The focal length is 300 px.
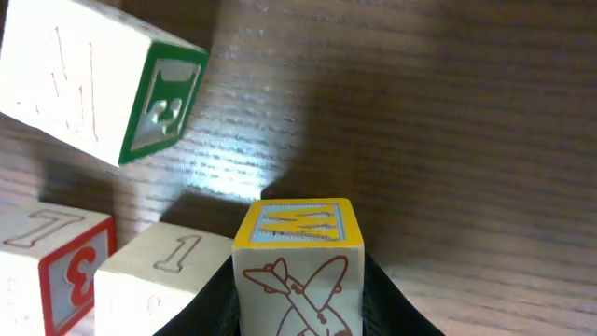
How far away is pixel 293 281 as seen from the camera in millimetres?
67

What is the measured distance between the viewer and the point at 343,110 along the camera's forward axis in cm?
8.7

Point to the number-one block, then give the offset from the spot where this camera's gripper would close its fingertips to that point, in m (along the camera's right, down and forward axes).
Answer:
[159, 271], offset (-0.036, -0.007, -0.015)

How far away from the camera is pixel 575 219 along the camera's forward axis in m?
0.09

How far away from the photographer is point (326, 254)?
0.07 meters

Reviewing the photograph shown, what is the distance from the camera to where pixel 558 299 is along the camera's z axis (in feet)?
0.31

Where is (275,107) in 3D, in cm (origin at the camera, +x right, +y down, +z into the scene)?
(-0.6, -1.7, 8.9)

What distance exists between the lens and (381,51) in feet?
0.27

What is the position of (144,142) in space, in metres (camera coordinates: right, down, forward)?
(-0.037, -0.006, 0.074)

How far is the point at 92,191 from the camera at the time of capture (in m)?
0.10

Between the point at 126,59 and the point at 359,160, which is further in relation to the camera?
the point at 359,160

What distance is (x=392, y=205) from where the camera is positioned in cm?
9.2

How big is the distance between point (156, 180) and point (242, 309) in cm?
5.4

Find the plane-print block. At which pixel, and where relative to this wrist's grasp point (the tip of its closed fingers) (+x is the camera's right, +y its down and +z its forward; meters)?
(298, 261), offset (0.001, -0.014, -0.029)

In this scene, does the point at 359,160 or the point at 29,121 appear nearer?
the point at 29,121

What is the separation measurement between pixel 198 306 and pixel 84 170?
72mm

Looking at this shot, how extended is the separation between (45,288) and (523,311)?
143 millimetres

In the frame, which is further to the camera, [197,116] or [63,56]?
[197,116]

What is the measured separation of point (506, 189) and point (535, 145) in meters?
0.01
